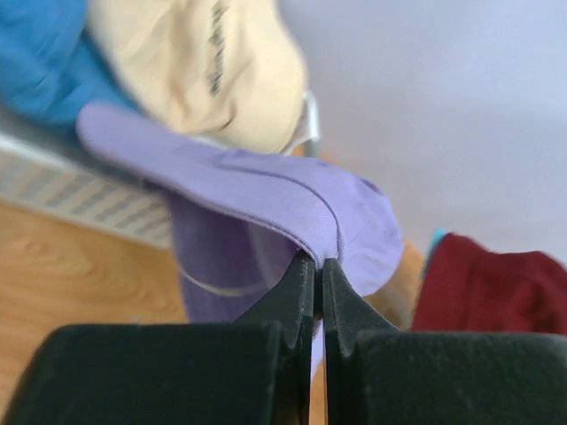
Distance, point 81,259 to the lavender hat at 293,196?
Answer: about 19.5 cm
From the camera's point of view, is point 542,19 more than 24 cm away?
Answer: yes
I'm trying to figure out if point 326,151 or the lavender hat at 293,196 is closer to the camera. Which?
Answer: the lavender hat at 293,196
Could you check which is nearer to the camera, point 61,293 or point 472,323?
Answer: point 61,293
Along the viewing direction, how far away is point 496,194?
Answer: about 58.5 cm
